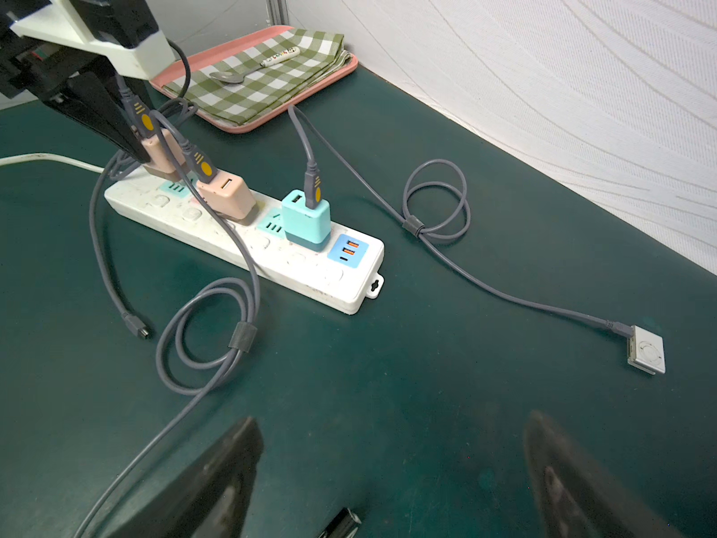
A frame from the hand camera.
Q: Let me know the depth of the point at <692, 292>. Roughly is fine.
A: I'd estimate 34 cm.
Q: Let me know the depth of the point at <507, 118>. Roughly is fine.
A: I'd estimate 49 cm.
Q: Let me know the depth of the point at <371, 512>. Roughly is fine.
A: I'd estimate 23 cm.
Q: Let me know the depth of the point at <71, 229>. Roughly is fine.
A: I'd estimate 37 cm.
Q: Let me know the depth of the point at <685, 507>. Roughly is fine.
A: I'd estimate 22 cm.
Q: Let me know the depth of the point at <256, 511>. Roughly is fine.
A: I'd estimate 23 cm.
